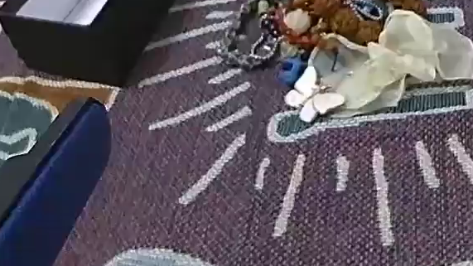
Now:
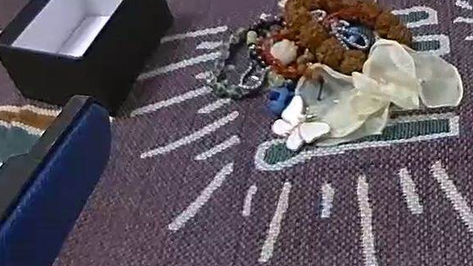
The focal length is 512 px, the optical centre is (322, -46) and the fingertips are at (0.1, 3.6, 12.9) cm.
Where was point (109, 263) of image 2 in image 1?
[117, 239]
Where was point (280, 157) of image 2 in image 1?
[293, 128]
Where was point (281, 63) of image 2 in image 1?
[294, 33]
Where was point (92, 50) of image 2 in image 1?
[99, 19]
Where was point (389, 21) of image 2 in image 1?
out of view
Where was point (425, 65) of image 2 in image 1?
[441, 37]
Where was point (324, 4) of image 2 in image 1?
out of view
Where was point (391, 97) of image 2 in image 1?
[408, 68]
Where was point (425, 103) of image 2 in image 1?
[441, 76]
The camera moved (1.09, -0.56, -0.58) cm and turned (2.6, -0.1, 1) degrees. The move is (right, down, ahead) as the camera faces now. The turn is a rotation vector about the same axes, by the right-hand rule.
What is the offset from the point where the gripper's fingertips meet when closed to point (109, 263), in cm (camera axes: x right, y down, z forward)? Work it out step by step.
In image 1: (117, 239)
Lens distortion: too large to triangulate
Depth ≈ 23.8 cm
Right of the camera ≈ -12.3 cm
Down from the camera ≈ 17.9 cm
Offset = (right, down, depth) - fingertips = (-12.3, 17.9, 23.8) - (0.1, 3.6, 12.9) = (-12.4, 14.3, 10.9) cm
Would closing now pinch that exact spot? no
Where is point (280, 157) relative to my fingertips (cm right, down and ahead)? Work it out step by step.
In image 1: (293, 128)
Lens distortion: too large to triangulate
Depth ≈ 29.5 cm
Right of the camera ≈ -2.6 cm
Down from the camera ≈ 12.4 cm
Offset = (right, down, depth) - fingertips = (-2.6, 12.4, 29.5) - (0.1, 3.6, 12.9) = (-2.7, 8.8, 16.6) cm
Would closing now pinch that exact spot? no
